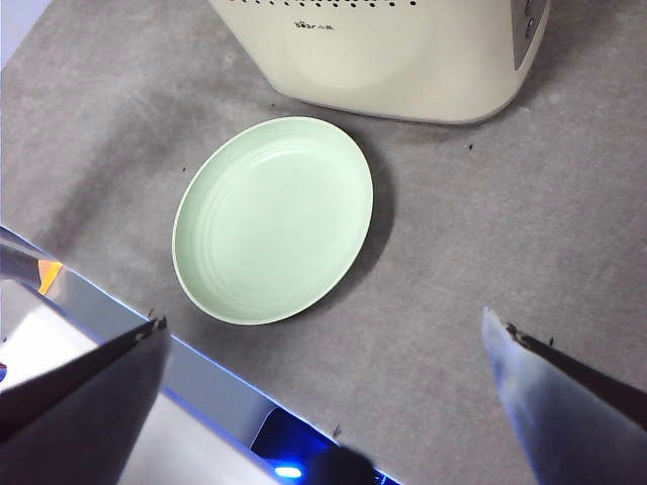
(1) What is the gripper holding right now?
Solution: Nothing
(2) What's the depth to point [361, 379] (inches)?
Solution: 13.5 inches
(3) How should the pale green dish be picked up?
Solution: Grip it gently by its raised rim and keep it level as you lift.
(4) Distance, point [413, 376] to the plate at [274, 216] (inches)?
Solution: 7.5 inches
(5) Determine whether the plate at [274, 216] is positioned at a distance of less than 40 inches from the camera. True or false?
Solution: true
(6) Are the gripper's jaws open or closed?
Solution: Wide open
